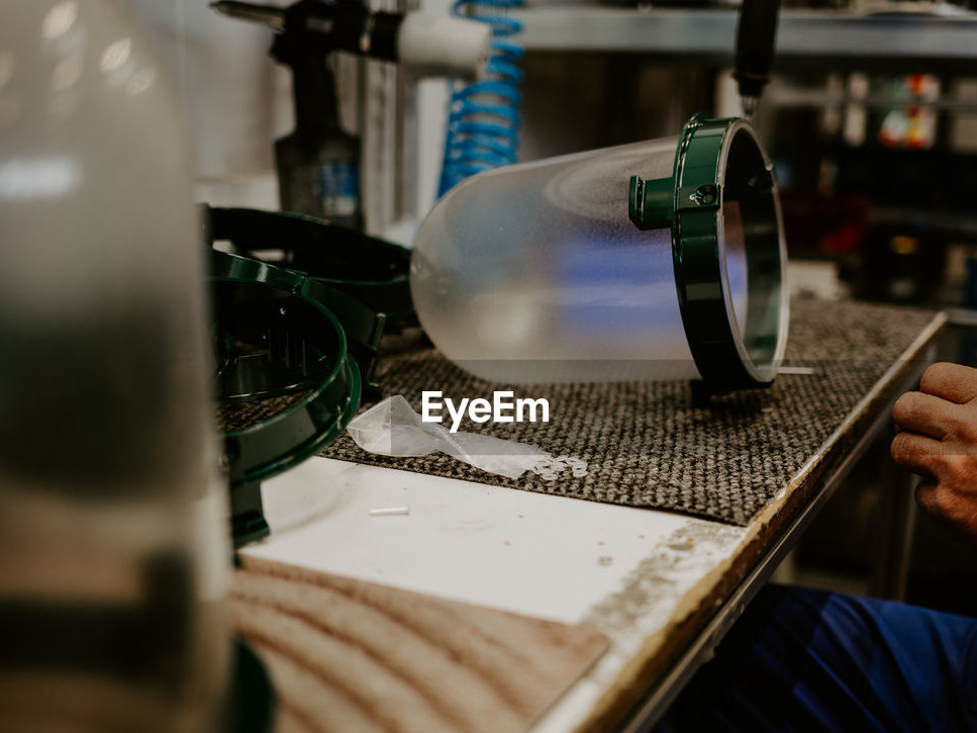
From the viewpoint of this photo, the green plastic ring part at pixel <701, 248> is 966 millimeters away.
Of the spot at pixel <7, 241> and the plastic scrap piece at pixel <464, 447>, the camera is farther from the plastic scrap piece at pixel <464, 447>.
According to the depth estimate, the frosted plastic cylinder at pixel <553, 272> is 1062 millimeters from the camera.
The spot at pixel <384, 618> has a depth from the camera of 722 millimeters.
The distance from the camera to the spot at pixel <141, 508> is 576 millimeters.
